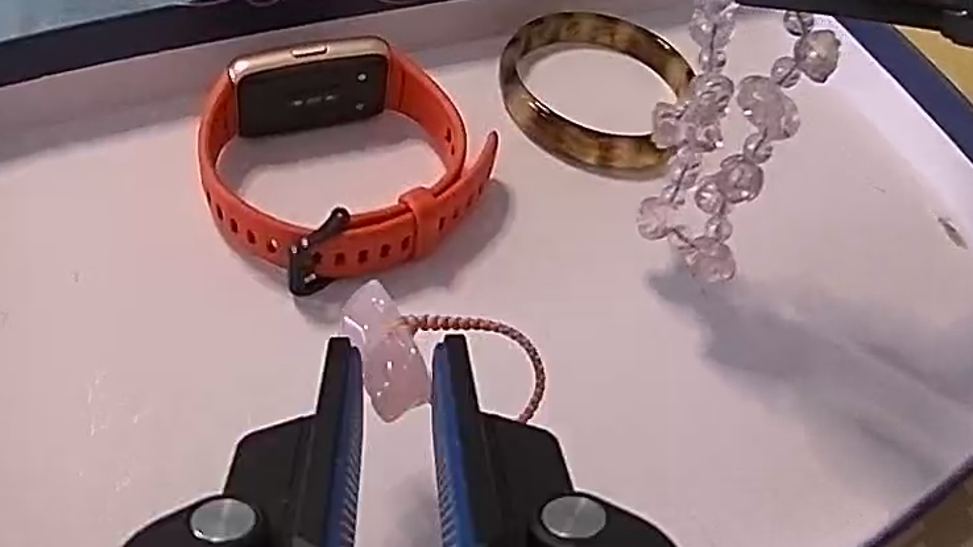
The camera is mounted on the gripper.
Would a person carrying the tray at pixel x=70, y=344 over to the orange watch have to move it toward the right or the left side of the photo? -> right
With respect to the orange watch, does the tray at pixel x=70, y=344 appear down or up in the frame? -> down
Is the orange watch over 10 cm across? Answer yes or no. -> No.
